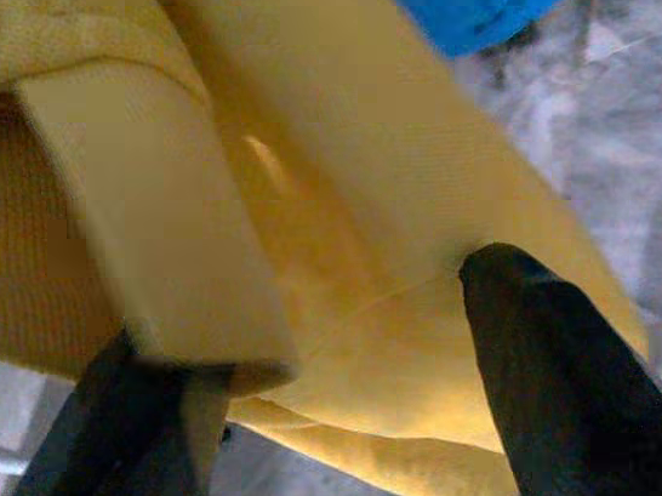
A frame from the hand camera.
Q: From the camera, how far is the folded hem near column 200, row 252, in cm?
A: 6.3
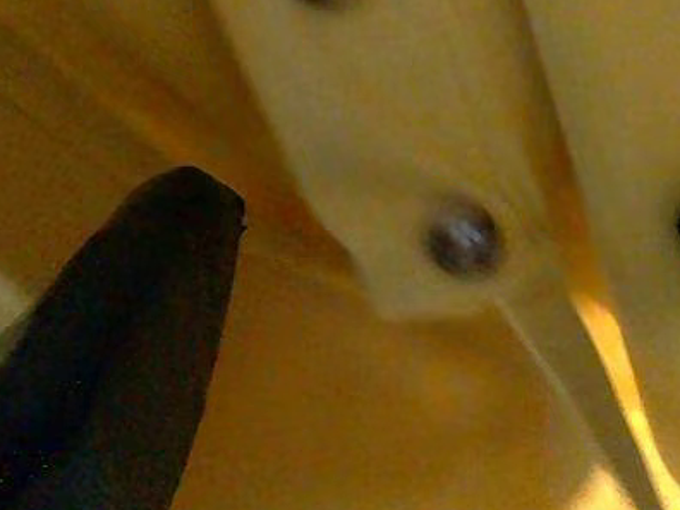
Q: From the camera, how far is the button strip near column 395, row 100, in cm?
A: 8.2
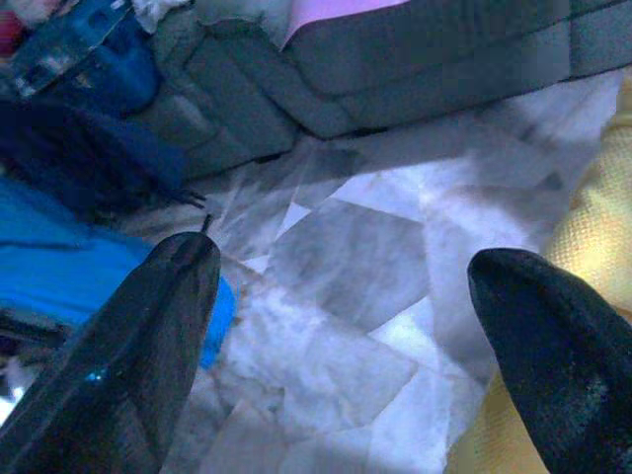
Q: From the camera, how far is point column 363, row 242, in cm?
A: 104.2
